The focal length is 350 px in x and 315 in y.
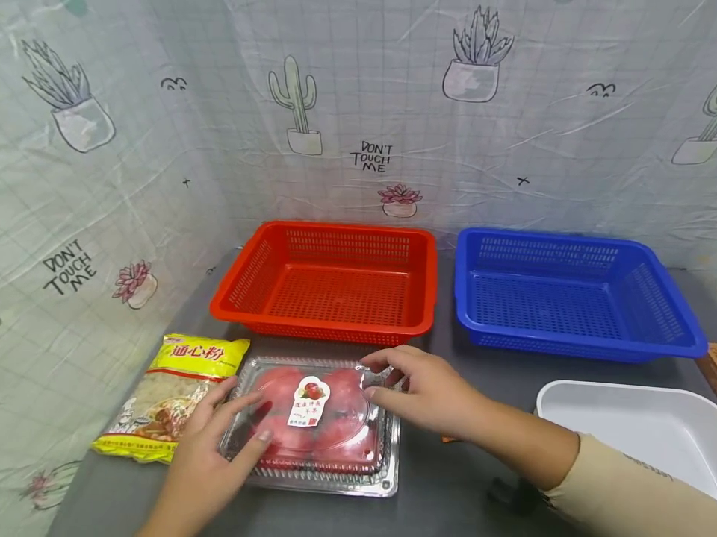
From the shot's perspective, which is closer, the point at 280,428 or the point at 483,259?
the point at 280,428

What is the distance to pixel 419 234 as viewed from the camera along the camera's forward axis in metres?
0.663

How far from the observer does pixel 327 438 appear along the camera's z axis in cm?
41.6

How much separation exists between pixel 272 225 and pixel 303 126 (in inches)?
9.08

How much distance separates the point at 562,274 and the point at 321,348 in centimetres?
51.1

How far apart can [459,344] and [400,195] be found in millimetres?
322

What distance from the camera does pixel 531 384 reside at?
0.531m

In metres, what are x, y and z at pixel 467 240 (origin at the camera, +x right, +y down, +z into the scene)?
(0.207, -0.059, 0.656)

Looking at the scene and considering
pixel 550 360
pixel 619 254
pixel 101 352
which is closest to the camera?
pixel 101 352

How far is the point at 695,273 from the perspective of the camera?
0.693 metres

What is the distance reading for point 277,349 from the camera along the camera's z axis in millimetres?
630

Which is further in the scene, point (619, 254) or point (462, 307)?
point (619, 254)

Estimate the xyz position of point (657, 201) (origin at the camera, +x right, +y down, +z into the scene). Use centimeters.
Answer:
(53.5, -13.3, 59.3)

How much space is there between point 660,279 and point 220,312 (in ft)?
2.360

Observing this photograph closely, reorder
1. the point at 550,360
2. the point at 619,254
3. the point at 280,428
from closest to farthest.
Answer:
the point at 280,428 < the point at 550,360 < the point at 619,254

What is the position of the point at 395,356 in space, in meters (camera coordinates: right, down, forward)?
(0.043, 0.110, 0.393)

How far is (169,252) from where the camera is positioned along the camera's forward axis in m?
0.622

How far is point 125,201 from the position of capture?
0.513 m

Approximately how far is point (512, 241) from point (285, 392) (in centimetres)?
51.0

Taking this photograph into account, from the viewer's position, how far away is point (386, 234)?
27.12 inches

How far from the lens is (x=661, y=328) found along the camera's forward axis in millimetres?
517

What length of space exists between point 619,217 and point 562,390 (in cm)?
40.2

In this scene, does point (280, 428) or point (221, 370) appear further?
point (221, 370)
